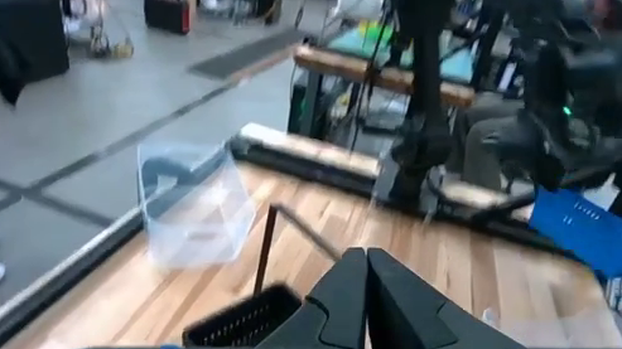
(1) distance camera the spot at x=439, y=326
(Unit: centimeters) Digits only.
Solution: 6.2
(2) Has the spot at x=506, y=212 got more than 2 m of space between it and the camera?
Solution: no
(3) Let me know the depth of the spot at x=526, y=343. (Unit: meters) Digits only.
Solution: 0.524
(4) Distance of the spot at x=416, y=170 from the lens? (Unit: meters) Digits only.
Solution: 0.746
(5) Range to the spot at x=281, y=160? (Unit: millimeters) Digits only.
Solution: 854
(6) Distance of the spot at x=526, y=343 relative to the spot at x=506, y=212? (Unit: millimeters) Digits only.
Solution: 282
